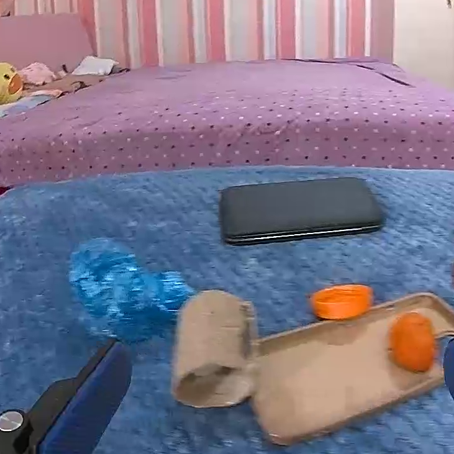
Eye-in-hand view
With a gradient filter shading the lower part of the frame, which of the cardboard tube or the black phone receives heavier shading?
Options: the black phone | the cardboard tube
the cardboard tube
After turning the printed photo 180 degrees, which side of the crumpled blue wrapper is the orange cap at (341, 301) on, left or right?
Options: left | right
left
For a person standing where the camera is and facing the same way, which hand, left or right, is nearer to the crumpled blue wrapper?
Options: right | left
left
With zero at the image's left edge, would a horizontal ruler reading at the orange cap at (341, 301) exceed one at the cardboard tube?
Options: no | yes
yes
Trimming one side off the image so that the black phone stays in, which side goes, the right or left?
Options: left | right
left
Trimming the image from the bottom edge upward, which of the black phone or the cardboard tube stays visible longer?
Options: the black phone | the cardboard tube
the black phone
